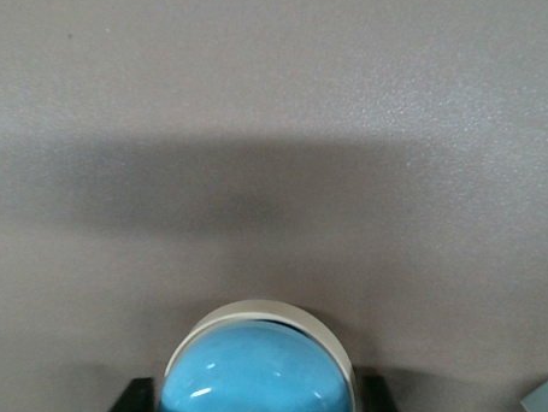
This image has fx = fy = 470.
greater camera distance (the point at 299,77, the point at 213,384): The point at 299,77.
